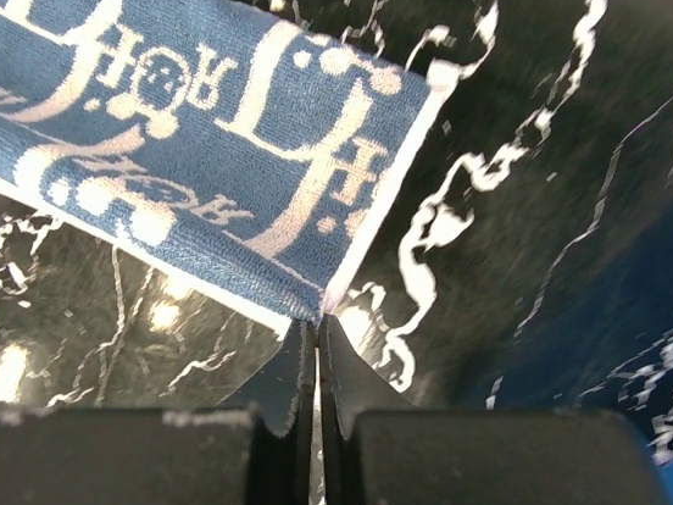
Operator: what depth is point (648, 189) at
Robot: 201 mm.
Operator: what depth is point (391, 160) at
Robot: 203 mm.
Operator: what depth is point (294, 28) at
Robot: 205 mm.
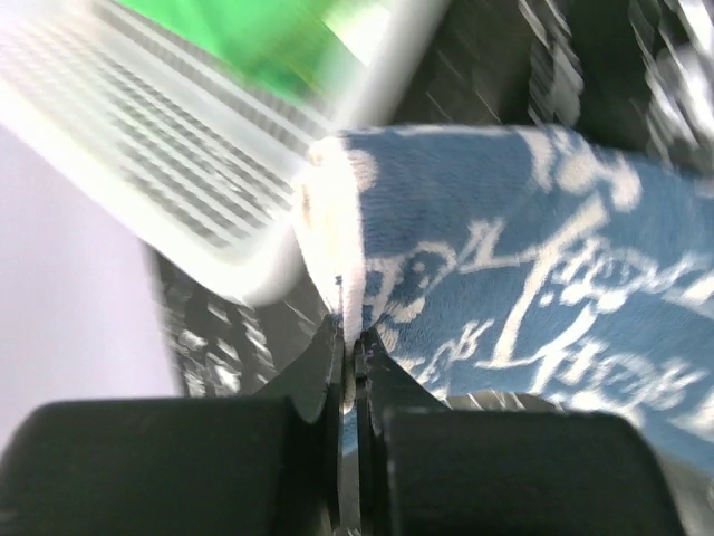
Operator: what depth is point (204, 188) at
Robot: 265 mm.
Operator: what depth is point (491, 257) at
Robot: 160 mm.
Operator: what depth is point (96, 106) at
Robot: 288 mm.
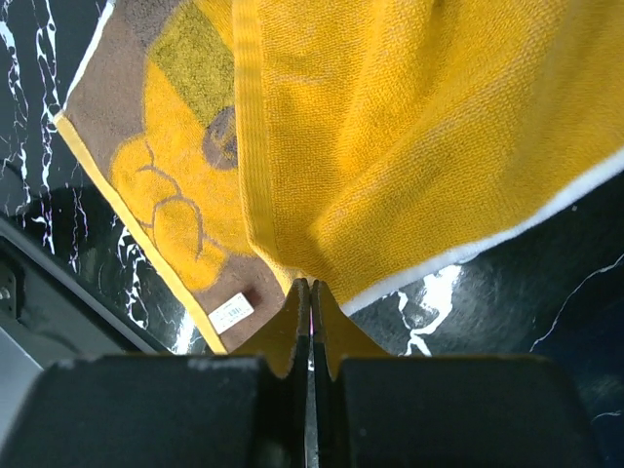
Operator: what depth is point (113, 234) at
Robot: 313 mm.
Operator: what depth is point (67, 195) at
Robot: 329 mm.
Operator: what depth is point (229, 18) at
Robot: 207 mm.
